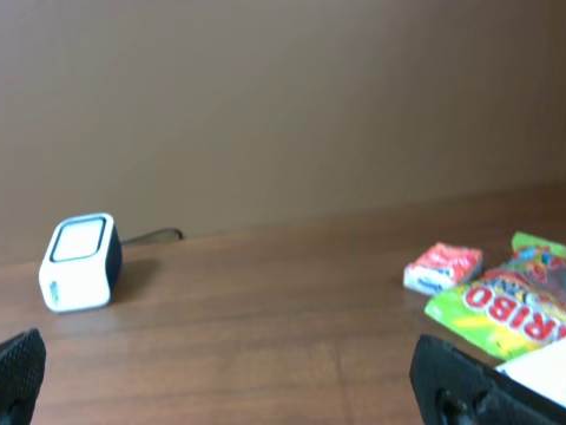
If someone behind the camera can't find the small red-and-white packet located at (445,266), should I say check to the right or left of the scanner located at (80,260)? right
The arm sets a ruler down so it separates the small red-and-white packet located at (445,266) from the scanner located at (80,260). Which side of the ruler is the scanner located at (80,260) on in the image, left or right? left
